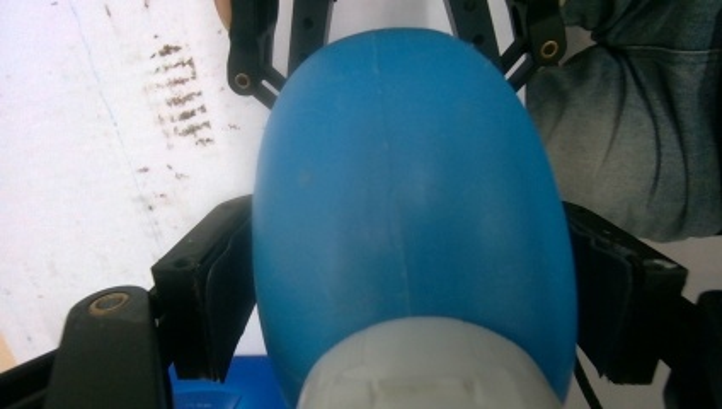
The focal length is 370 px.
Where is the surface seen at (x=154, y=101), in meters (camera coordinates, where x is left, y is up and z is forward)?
(0.153, 0.077, 0.272)

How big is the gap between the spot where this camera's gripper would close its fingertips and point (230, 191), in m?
0.208

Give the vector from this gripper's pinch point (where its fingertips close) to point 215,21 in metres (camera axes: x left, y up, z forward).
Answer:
(0.108, 0.132, 0.135)

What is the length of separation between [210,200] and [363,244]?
10.21 inches

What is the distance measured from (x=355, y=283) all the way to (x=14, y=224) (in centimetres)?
39.8

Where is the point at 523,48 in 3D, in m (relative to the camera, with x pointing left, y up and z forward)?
(-0.042, 0.040, 0.095)

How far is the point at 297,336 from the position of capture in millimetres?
66

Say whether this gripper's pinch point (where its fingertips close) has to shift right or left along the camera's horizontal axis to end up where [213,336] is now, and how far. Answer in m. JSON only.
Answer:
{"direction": "left", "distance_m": 0.039}

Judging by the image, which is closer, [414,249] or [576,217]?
[414,249]

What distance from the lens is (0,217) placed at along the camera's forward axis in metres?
0.321

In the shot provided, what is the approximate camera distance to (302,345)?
0.066m

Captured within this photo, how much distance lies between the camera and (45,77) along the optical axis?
27.5 centimetres

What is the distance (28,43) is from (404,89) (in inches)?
13.17

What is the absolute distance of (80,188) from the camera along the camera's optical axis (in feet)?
0.992

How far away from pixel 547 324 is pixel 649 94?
37.2 centimetres

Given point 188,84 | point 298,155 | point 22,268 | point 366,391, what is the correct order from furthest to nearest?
point 22,268, point 188,84, point 298,155, point 366,391

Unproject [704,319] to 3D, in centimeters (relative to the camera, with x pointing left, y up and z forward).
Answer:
(-5.7, -1.9, 6.1)

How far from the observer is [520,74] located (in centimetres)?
9.7

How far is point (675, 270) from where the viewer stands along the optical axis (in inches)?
2.55

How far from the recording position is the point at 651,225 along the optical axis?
378 millimetres

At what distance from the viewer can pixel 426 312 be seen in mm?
61

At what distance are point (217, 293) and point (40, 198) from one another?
34.1cm

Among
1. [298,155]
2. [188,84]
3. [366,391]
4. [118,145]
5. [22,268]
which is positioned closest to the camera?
[366,391]

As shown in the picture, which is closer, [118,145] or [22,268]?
[118,145]

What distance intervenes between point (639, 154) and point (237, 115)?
13.89 inches

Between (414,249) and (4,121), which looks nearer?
(414,249)

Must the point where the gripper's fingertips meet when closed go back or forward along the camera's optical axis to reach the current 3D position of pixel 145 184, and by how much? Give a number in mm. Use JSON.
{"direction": "forward", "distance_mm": 181}
